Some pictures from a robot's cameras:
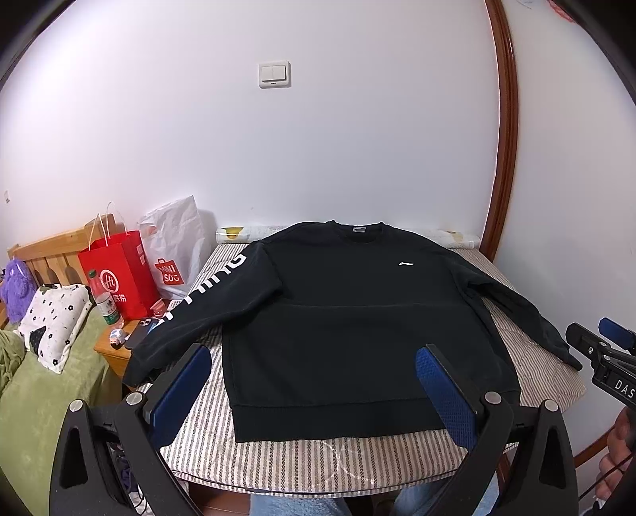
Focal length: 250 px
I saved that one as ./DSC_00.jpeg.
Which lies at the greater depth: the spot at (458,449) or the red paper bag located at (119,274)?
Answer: It would be the red paper bag located at (119,274).
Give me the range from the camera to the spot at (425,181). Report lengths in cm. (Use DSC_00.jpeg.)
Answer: 68.4 centimetres or so.
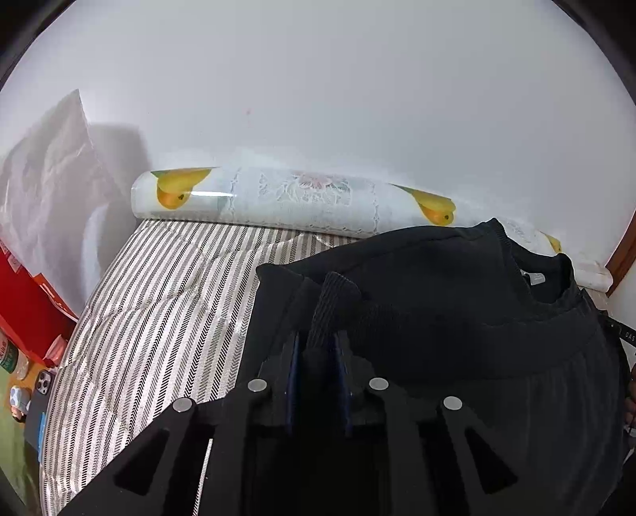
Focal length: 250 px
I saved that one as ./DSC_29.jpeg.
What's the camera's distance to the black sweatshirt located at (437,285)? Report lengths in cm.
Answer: The camera is 15.7 centimetres from the black sweatshirt located at (437,285).
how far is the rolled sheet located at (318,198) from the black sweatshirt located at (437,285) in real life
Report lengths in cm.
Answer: Estimated: 11.6 centimetres.
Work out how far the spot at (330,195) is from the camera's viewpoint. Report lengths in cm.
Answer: Estimated at 19.6 centimetres.
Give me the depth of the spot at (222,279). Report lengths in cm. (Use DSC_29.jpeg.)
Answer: It's 16.9 centimetres away.
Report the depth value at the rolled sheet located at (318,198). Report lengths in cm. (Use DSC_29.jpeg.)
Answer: 19.4 centimetres.
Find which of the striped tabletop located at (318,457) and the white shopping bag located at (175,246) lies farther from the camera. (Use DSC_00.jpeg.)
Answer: The white shopping bag is more distant.
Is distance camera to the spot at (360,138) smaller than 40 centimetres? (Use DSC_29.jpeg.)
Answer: yes
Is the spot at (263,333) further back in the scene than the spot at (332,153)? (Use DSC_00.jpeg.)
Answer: no
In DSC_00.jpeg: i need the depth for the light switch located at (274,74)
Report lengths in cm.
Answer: Approximately 50.4 centimetres.
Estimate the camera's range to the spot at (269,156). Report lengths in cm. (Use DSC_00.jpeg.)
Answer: 64.0 centimetres from the camera.
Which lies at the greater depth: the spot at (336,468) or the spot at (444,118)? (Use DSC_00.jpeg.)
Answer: Looks like the spot at (444,118).
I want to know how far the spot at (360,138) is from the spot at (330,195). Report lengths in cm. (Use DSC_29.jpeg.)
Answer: 7.0 centimetres or so.
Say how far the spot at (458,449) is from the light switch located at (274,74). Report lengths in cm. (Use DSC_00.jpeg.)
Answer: Straight line: 90.0 centimetres.
